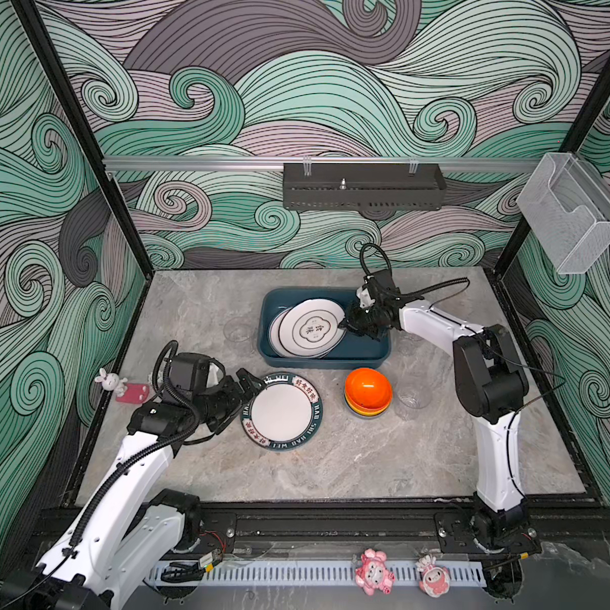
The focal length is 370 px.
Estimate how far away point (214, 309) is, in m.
1.148
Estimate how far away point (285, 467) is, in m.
0.838
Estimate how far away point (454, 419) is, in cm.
91.8
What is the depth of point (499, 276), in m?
1.286
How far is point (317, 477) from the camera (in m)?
0.827
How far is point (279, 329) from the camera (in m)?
1.057
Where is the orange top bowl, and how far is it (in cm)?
(367, 389), 92.0 cm
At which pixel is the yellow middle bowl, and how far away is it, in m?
(356, 409), 0.869 m
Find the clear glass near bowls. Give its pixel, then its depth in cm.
(409, 400), 94.1 cm
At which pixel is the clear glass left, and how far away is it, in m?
(241, 335), 1.044 m
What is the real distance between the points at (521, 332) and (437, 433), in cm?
49.6
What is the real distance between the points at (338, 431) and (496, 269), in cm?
81.4
